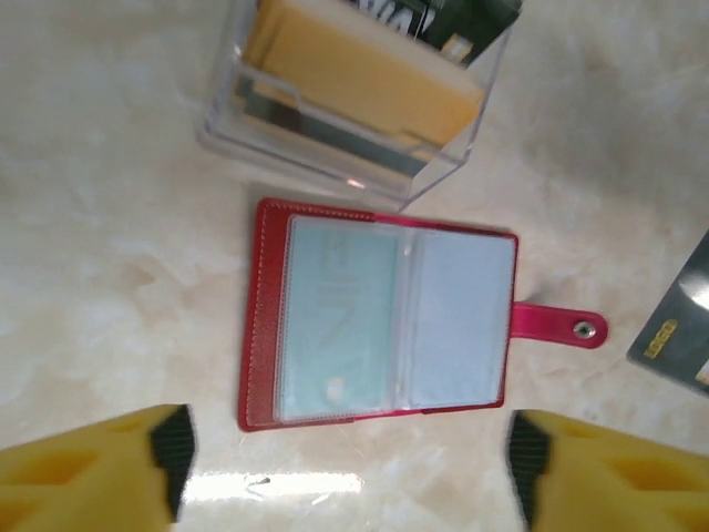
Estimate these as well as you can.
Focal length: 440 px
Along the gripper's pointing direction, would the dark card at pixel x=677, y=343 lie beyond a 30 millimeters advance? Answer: Yes
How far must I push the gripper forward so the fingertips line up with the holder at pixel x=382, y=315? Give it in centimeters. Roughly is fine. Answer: 11 centimeters
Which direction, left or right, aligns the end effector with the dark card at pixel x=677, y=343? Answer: Right
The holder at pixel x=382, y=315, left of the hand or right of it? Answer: Right
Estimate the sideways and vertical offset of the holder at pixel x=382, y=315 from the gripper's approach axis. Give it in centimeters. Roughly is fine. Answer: 2 centimeters to the right, then 4 centimeters down
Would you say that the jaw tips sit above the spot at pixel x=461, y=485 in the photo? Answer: Yes
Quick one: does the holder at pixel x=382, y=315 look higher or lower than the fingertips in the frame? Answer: Higher
